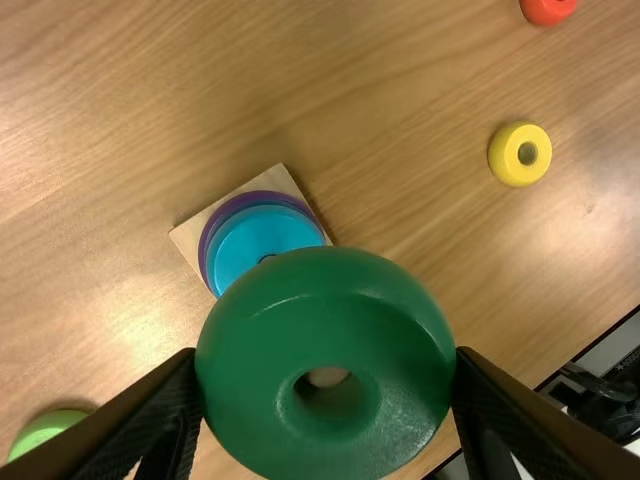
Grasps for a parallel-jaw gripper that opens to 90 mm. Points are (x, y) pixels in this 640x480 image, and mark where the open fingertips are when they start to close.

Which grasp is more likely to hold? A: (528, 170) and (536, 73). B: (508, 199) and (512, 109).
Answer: B

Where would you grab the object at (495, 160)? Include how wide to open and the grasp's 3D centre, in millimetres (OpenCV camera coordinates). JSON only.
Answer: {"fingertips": [[512, 110], [514, 198]], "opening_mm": 69, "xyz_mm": [151, -66, 308]}

